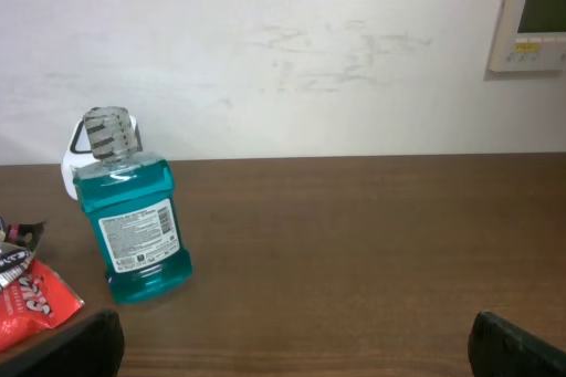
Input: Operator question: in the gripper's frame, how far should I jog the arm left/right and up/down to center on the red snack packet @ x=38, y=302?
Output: The gripper should go 0.219 meters to the left and 0.135 meters down.
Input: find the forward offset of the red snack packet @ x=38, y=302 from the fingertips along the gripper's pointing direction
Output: Estimated 0.164 meters.
